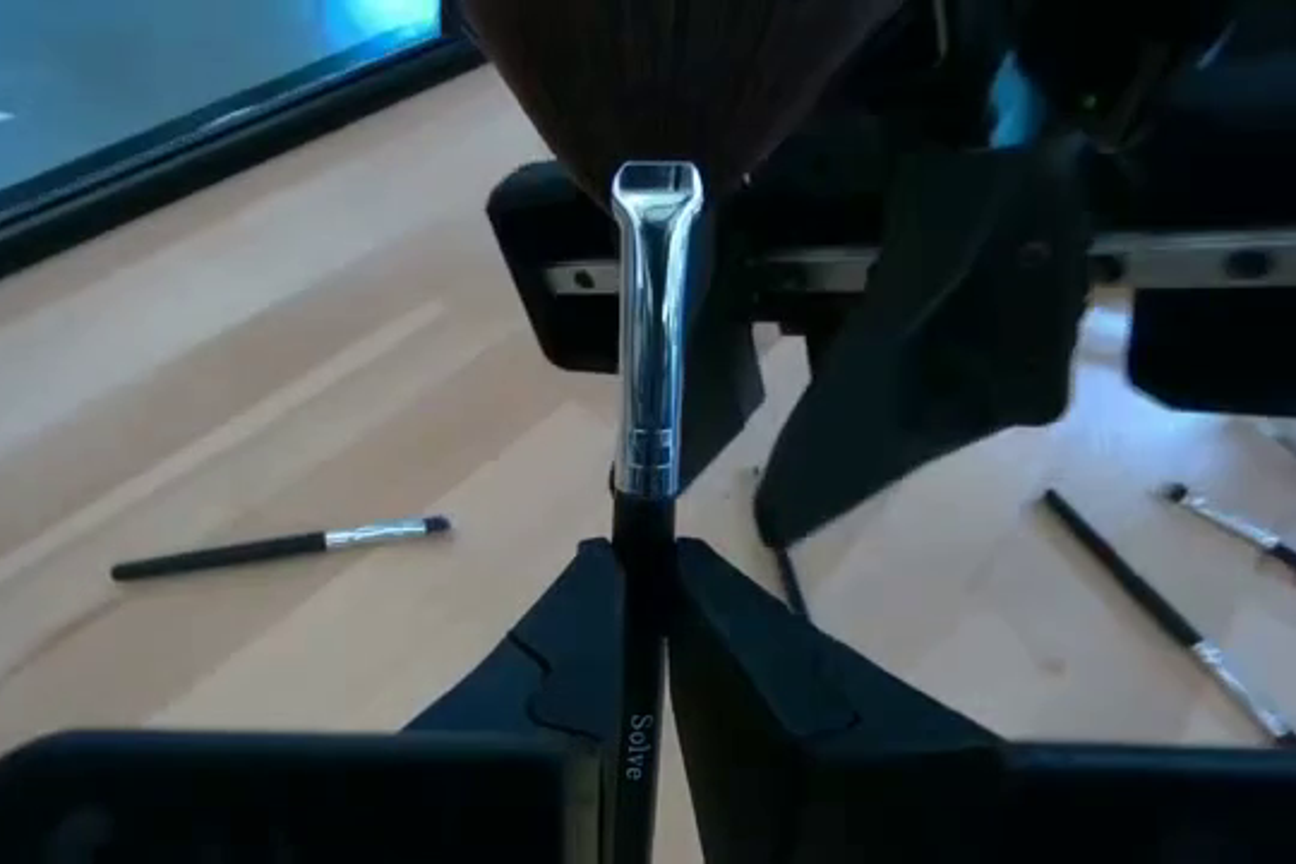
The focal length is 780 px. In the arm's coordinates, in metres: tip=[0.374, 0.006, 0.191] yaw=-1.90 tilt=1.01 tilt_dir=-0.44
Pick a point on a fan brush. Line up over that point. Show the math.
Fan brush: at (646, 313)
Where the gripper would land: (617, 575)
Error right in the picture ≈ -0.004 m
Error up in the picture ≈ 0.015 m
Picture right, in the arm's axes = (cos(yaw), sin(yaw)) = (cos(-1.90), sin(-1.90)) = (-0.323, -0.946)
Picture up, in the arm's axes = (-sin(yaw), cos(yaw)) = (0.946, -0.323)
Move = error right × picture right + error up × picture up = -0.004 × (-0.323, -0.946) + 0.015 × (0.946, -0.323) = (0.015, -0.001) m
Target = tip + move = (0.374, 0.006) + (0.015, -0.001) = (0.389, 0.005) m
Length of the move = √(0.015² + (-0.001)²) = 0.015 m
Lined up already (within 0.02 m)? 0.015 < 0.02, so yes
